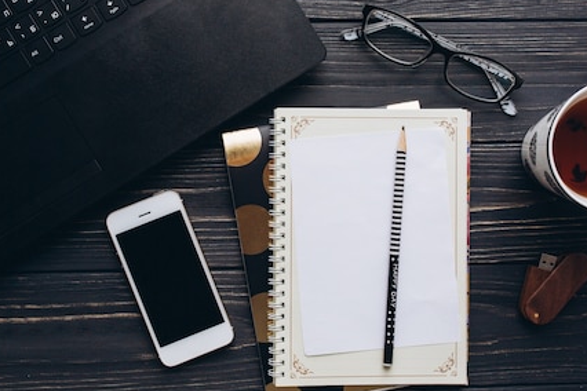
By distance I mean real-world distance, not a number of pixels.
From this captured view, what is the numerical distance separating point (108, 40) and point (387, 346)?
36cm

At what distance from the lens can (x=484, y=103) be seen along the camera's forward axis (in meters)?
0.64

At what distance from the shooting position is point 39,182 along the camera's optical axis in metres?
0.59

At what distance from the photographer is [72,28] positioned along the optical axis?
575 millimetres

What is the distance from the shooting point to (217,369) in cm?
63

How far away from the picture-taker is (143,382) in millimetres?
627

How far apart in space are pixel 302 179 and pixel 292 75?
3.7 inches

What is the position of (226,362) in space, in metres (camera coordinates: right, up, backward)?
(-0.06, -0.15, -0.63)

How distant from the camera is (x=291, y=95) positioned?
635mm

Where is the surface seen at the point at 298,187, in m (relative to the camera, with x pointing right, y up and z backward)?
(0.00, 0.01, -0.63)

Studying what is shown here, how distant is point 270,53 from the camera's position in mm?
597

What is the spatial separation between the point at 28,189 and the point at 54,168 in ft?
0.09

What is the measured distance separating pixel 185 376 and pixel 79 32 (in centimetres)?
31

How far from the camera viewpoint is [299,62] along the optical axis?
0.60 metres

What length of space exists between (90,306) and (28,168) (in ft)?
0.45

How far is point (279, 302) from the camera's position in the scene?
0.62 m

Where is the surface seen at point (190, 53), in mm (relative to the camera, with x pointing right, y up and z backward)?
(-87, 121, -590)
